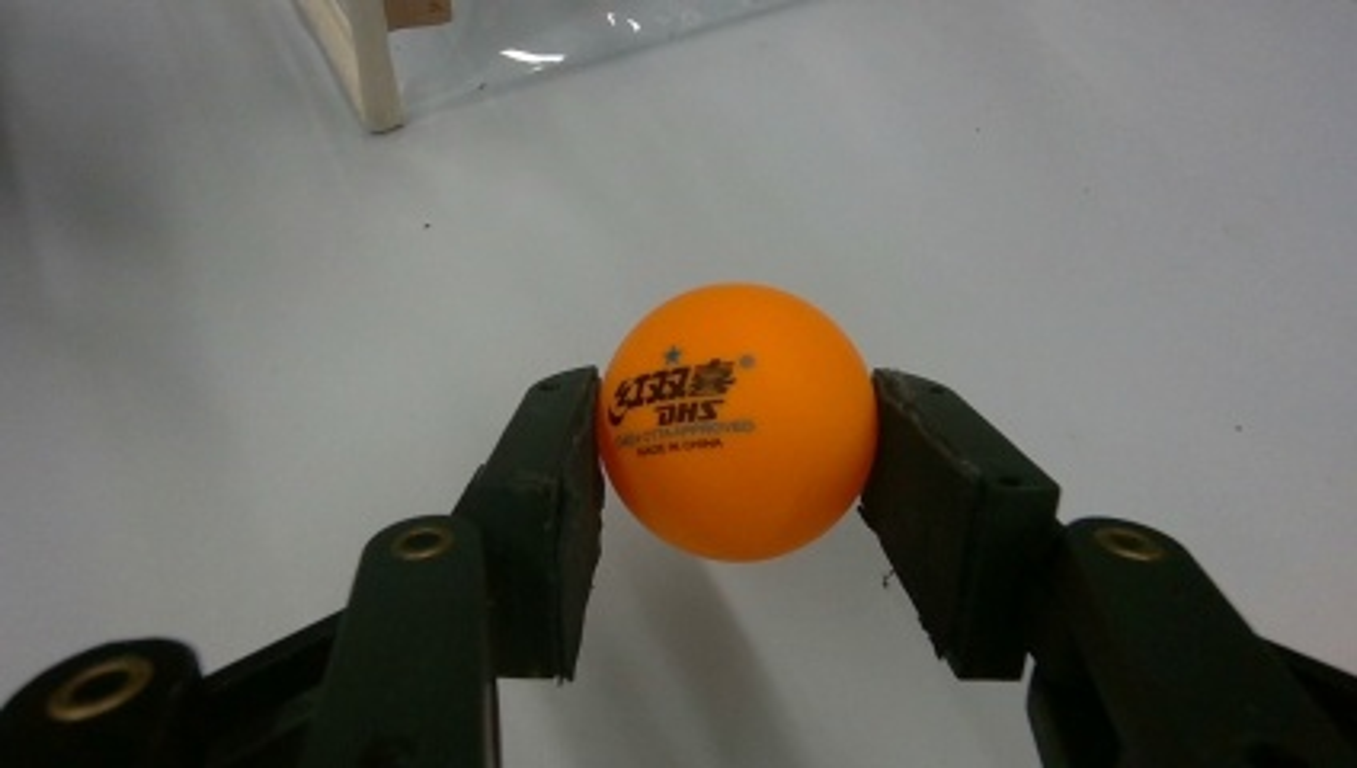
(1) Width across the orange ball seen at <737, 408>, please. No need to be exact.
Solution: 3cm
